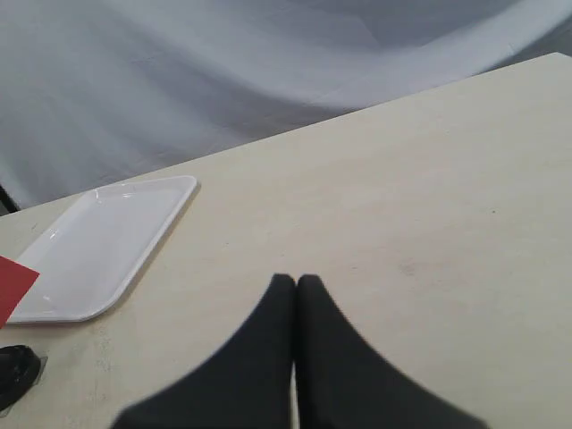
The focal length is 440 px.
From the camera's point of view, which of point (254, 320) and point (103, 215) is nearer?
point (254, 320)

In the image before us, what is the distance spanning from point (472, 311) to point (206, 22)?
3.188ft

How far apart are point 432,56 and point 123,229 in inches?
38.26

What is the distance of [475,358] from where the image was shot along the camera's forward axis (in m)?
0.30

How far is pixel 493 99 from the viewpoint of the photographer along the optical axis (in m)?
0.60

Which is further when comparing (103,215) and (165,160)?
(165,160)

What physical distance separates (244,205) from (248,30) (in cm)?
70.3

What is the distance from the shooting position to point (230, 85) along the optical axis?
3.840ft

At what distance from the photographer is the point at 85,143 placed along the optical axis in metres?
1.27

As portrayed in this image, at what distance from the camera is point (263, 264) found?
17.47 inches

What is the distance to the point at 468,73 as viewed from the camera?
1.24m

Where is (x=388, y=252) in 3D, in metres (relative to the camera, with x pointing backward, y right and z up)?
(-0.410, 0.096, -0.052)

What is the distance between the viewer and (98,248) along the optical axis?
55.8cm

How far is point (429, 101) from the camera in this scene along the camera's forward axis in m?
0.66

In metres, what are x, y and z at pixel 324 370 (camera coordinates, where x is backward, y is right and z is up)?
(-0.071, 0.006, -0.028)

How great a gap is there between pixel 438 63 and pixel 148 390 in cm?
113.9

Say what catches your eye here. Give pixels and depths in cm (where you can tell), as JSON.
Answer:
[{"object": "tray", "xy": [104, 247], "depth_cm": 55.6}, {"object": "red flag", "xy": [13, 281]}]
